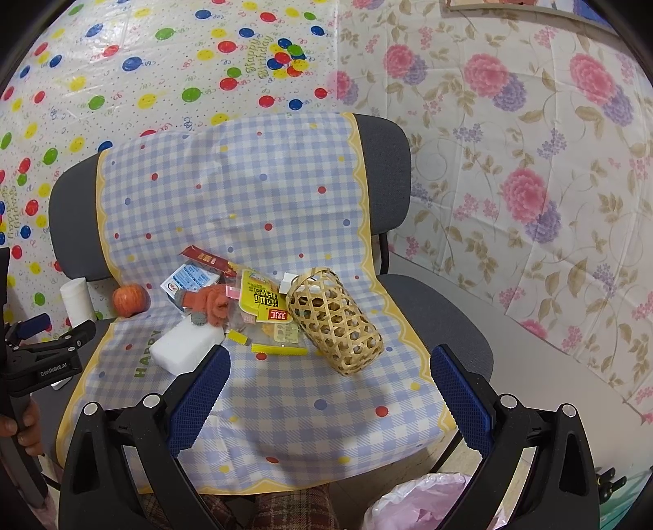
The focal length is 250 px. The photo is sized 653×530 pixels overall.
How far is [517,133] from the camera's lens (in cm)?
33.2

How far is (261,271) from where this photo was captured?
20.19 inches

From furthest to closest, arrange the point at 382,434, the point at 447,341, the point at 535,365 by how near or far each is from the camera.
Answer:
1. the point at 535,365
2. the point at 447,341
3. the point at 382,434

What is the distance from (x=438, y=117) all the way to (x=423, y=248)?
352 millimetres

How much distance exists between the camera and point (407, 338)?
0.365 m

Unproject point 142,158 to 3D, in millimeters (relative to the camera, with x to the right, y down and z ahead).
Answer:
(-367, -235, 351)

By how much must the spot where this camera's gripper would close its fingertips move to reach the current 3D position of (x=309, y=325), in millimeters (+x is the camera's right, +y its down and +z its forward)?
(-27, 25, 194)

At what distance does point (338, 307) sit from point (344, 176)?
0.294 metres

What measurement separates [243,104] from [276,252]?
0.450 metres

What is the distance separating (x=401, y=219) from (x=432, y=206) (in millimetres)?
121

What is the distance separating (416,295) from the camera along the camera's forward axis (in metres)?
0.465

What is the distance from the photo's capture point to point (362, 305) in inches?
17.74

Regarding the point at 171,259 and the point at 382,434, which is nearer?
the point at 382,434

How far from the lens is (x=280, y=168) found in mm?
447

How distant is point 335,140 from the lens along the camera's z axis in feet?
1.506

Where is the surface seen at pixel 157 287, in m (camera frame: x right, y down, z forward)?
(-0.376, 0.020, 0.456)

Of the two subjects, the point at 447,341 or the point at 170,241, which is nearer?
the point at 447,341

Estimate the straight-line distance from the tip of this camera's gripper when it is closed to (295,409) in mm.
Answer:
180

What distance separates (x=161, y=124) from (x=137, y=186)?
0.229 metres

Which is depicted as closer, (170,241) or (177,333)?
(177,333)

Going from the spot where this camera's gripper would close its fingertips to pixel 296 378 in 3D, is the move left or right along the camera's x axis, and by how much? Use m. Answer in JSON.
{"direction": "left", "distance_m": 0.044}

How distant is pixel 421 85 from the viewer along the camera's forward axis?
1.497ft

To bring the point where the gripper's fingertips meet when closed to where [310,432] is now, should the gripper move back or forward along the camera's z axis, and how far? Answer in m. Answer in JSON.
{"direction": "forward", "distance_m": 0.111}

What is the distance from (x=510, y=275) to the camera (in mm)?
455

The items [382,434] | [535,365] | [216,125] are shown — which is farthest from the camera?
[535,365]

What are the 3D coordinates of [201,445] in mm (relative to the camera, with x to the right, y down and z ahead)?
(-145, 191, 211)

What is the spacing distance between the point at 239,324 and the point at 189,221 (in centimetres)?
23.9
